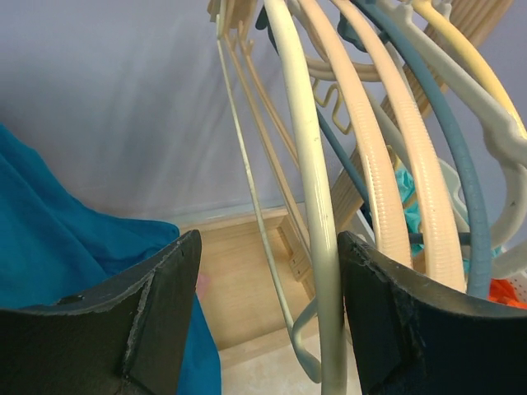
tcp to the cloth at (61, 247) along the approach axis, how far 4.2 in
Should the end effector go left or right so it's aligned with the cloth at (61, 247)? Left
